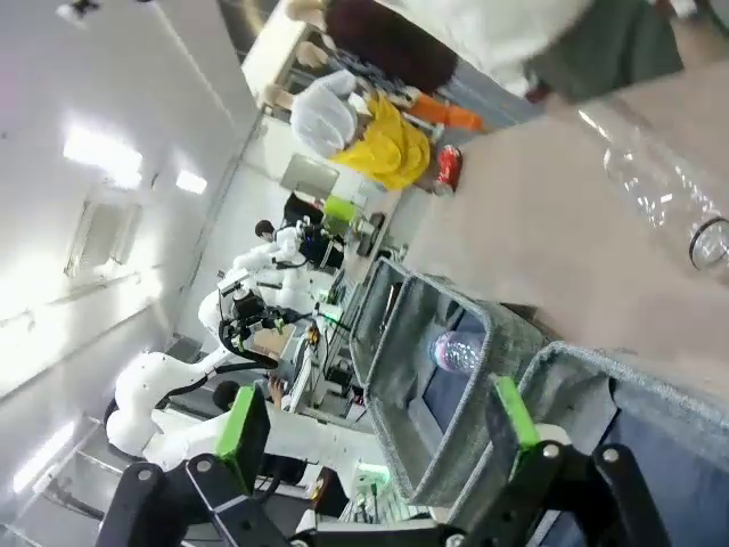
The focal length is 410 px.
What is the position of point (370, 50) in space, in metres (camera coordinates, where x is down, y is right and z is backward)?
(-1.098, 0.027, -1.762)

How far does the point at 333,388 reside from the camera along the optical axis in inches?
109.14

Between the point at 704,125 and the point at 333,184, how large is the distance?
5.297 meters

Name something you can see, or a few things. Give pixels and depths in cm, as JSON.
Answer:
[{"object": "red can", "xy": [450, 168], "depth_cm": 92.1}]

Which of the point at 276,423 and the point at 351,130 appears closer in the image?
the point at 276,423

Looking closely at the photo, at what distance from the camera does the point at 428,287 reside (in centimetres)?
62.1

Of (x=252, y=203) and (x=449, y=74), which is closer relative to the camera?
(x=449, y=74)

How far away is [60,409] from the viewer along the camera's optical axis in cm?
253.8

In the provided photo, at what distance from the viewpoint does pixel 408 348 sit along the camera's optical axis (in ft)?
2.127

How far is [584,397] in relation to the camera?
0.296 metres

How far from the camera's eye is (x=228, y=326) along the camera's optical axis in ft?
3.078

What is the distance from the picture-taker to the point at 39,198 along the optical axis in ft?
5.668

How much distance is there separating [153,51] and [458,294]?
2.837 m

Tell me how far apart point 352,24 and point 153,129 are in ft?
6.238

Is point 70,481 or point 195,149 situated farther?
point 195,149

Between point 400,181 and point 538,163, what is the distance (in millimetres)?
1879

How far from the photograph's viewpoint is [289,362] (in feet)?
10.786

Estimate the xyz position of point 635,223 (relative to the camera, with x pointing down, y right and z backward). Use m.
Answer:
(-0.056, 0.261, -0.339)
